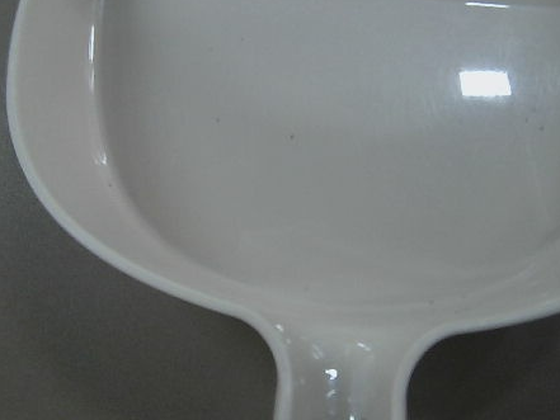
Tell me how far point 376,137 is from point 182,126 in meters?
0.074

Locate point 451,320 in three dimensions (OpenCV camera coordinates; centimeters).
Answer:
(5.0, 3.2, 16.9)

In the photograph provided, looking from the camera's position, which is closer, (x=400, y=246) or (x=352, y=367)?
(x=352, y=367)

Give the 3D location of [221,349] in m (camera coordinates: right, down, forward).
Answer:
(-0.020, 0.049, 0.207)

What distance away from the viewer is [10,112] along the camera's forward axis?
7.48 inches

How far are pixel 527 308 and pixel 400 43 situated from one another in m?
0.118

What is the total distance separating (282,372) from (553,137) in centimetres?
13.8

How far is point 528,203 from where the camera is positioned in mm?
212

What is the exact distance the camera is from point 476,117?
223 mm

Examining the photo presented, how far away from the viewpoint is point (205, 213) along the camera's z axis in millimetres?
218

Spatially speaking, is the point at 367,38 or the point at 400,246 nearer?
the point at 400,246

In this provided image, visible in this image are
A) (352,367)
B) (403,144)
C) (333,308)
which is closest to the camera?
(352,367)

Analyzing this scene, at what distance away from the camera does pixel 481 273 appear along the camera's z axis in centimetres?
20.5

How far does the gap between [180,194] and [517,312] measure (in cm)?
12.3

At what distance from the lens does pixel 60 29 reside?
22.5 cm

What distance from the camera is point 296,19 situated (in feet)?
0.781

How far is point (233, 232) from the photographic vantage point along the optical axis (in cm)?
21.5

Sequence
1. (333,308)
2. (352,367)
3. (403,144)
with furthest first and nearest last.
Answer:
(403,144) → (333,308) → (352,367)

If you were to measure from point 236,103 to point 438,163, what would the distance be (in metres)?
0.080

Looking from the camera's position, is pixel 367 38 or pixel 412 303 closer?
pixel 412 303

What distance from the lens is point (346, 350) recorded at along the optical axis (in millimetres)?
165

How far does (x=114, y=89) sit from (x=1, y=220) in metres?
0.065

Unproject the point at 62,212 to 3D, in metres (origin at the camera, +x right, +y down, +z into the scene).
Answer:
(-0.064, 0.001, 0.176)
